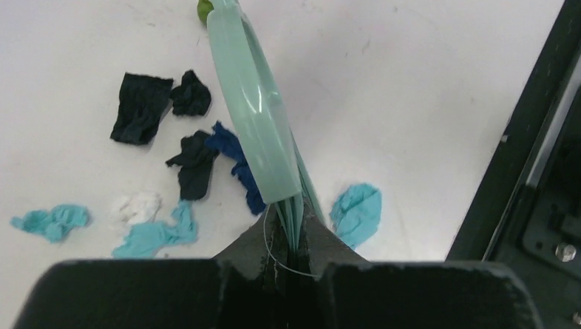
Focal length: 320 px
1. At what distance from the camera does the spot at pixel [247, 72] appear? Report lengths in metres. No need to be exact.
Maybe 0.09 metres.
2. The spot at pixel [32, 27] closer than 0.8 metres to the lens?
yep
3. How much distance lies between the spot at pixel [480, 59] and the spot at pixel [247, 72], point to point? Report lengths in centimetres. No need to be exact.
The distance is about 34 centimetres.
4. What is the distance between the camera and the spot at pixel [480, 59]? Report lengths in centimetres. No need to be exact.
Approximately 34 centimetres.
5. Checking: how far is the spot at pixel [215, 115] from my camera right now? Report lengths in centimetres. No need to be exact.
Around 35 centimetres.
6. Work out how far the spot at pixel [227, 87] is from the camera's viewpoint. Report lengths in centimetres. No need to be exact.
Somewhere near 9 centimetres.
